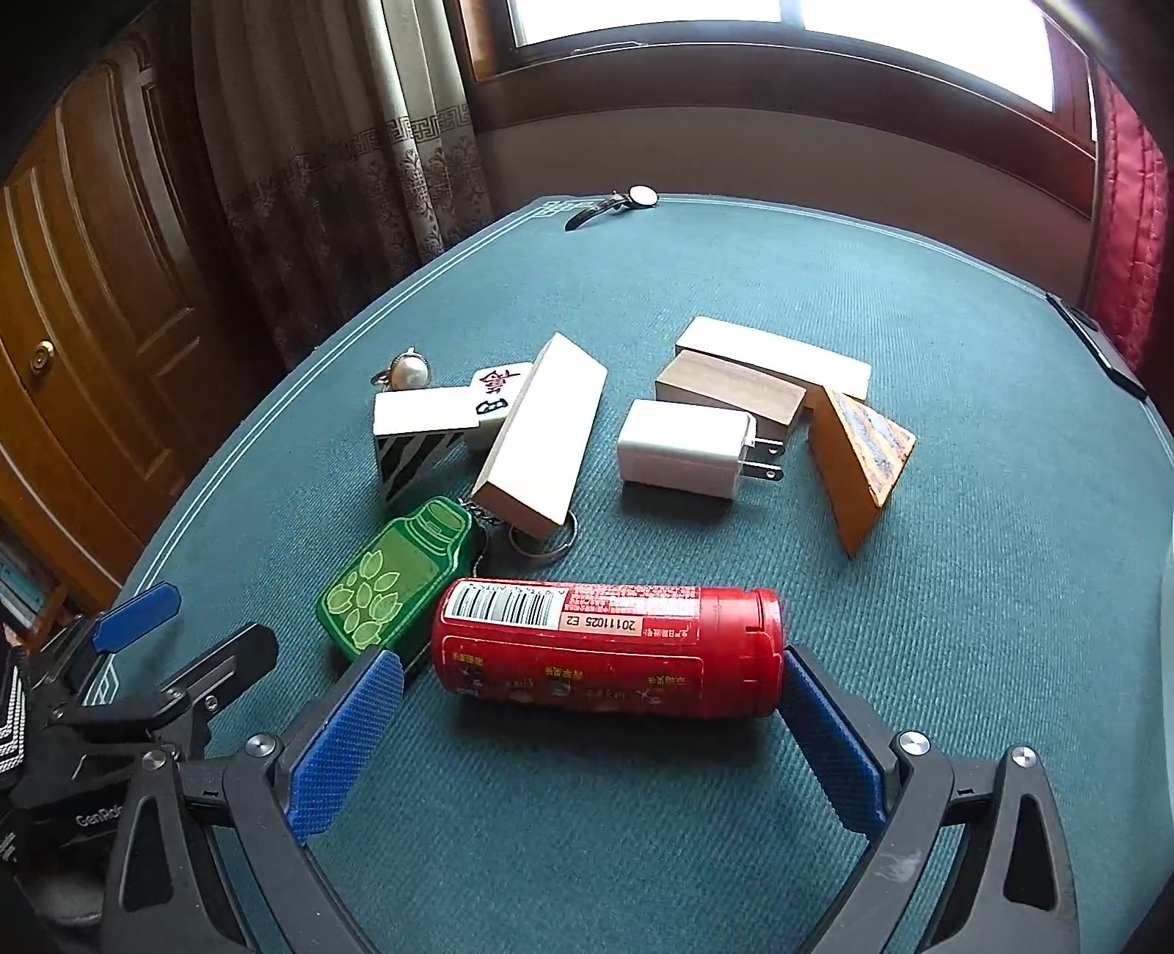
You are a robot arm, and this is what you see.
I want to know how far the red tube is from the camera.
Answer:
about 10.2 centimeters
Does a 6 centimeters opening suffice to grasp the red tube across its width?
Answer:
yep
Camera-to-white block @ [797, 362] range?
Answer:
about 17.8 centimeters
